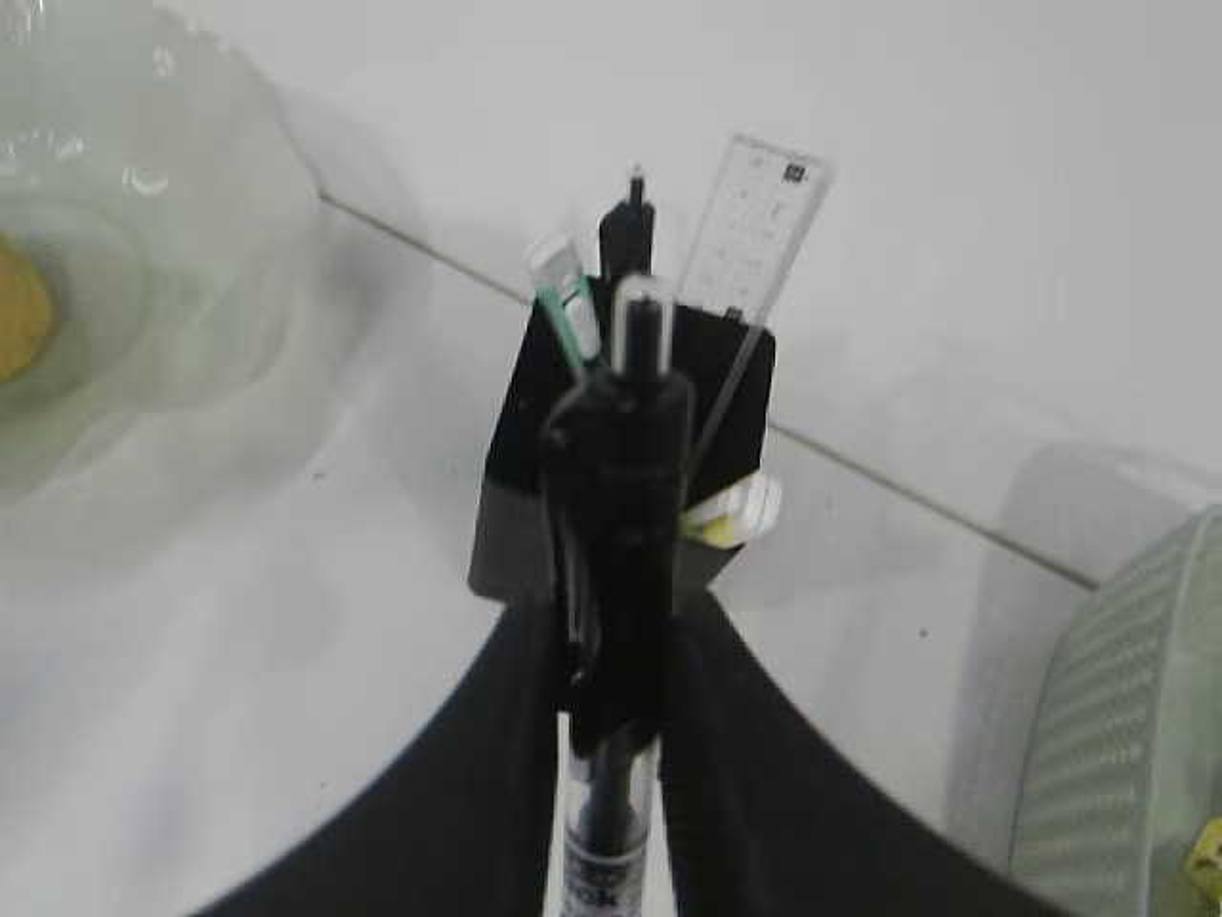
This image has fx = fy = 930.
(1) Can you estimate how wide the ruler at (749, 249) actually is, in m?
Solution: Approximately 0.029 meters
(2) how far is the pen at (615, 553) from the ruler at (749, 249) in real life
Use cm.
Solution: Approximately 18.3 centimeters
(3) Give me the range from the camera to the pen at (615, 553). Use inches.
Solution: Approximately 4.1 inches
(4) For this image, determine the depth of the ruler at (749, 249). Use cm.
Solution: Approximately 27.0 centimeters
